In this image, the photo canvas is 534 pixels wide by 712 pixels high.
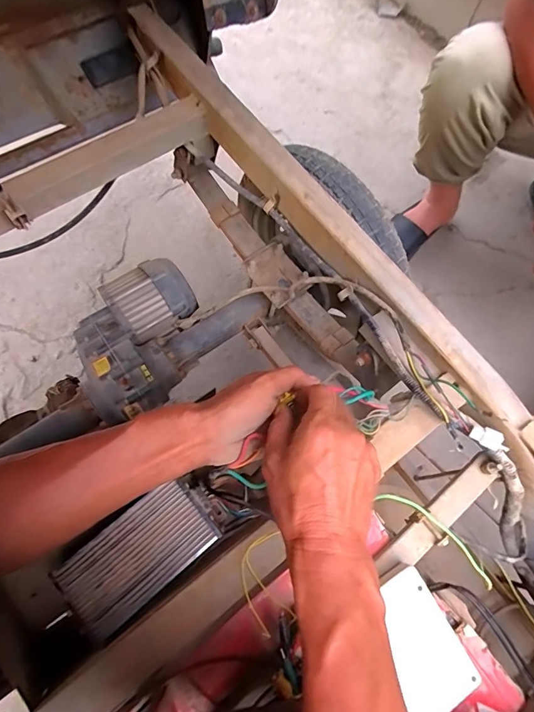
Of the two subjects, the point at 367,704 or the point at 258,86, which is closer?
the point at 367,704

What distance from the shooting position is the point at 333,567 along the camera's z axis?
265 millimetres

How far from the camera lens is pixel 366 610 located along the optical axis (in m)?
0.253

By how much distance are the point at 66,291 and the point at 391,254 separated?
0.826m

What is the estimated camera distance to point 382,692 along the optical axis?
22.0cm

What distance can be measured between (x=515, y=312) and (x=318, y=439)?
0.924 m

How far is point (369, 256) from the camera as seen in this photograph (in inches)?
19.84

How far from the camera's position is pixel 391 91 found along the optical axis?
1.245m

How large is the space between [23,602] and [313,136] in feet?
4.171

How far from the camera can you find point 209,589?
38.2 centimetres

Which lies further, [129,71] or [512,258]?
[512,258]

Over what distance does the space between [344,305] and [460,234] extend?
506 mm

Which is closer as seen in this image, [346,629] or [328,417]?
[346,629]

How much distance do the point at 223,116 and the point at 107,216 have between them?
2.106 feet

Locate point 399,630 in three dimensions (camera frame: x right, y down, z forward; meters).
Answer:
(0.126, 0.263, 0.387)

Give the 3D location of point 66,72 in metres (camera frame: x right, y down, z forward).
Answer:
(-0.341, -0.482, 0.671)

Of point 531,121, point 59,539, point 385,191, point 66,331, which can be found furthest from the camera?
point 385,191

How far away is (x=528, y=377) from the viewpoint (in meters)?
0.952

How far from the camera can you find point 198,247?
42.14 inches

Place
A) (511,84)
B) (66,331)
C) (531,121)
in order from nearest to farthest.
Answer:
1. (511,84)
2. (531,121)
3. (66,331)

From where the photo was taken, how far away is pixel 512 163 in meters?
1.141

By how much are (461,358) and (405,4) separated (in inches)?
59.10

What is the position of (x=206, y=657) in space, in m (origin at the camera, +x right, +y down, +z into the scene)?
(-0.059, 0.292, 0.389)
